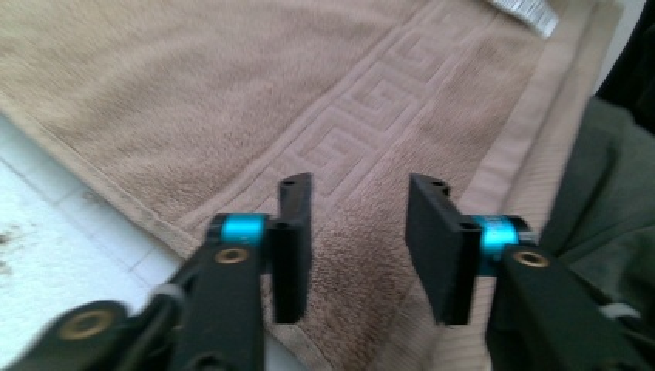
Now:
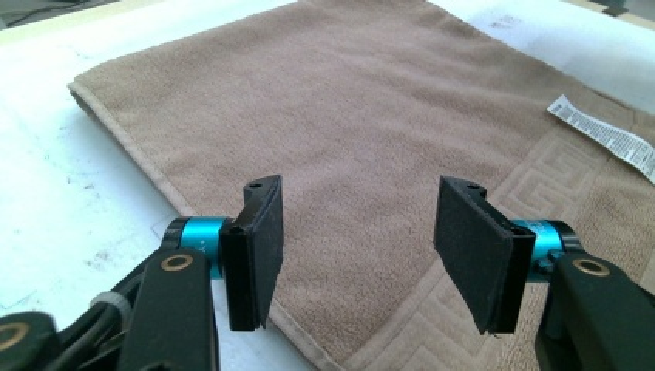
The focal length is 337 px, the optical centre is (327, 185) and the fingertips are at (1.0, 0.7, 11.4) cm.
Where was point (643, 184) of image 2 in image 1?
[527, 32]
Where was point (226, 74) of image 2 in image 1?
out of view
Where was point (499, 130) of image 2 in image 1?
out of view
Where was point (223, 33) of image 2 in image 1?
out of view
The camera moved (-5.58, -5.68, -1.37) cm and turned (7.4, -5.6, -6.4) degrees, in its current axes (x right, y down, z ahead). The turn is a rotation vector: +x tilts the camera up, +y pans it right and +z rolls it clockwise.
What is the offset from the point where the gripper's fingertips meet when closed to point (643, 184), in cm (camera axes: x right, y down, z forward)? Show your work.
Same point in image 1: (527, 32)
Lens distortion: small
Without the rotation = (527, 32) rotated by (-7.4, 5.6, 6.4) degrees = (578, 99)
Parallax in y = 99 − 184 = -85 px
Pixels from centre = 99 − 185 = -86 px
Depth = (focal length × move down − pixels from centre × move ahead) / parallax = (337 × (-5.68) − (-86) × (-1.37)) / (-85) = (-1914.16 − 117.82) / (-85) = -2031.98 / (-85) = 23.9 cm
Right of the camera ≈ 22.7 cm
Down from the camera ≈ -0.1 cm
Offset = (right, down, depth) − fingertips = (22.7, -0.1, 23.9) − (1.0, 0.7, 11.4) = (21.7, -0.8, 12.5) cm
Between the fingers? no
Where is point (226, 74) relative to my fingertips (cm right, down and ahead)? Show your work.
Same point in image 1: out of view, so can't triangulate
Depth ≈ 26.8 cm
Right of the camera = (x − centre x) × depth / focal length = (226 − 327) × 26.8 / 337 = -8.0 cm
Down from the camera = (y − centre y) × depth / focal length = (74 − 185) × 26.8 / 337 = -8.8 cm
Offset = (right, down, depth) − fingertips = (-8.0, -8.8, 26.8) − (1.0, 0.7, 11.4) = (-9.0, -9.5, 15.4) cm
Between the fingers? no
